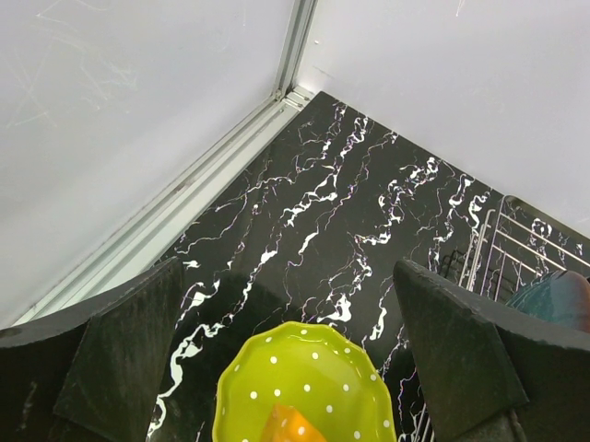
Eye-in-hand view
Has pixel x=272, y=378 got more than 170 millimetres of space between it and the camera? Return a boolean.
True
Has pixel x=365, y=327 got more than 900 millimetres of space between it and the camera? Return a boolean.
False
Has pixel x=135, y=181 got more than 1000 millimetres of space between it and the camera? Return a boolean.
False
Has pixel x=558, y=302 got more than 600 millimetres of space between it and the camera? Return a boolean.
False
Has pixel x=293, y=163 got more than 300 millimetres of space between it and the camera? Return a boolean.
True
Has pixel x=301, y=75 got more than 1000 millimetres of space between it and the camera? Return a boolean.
False
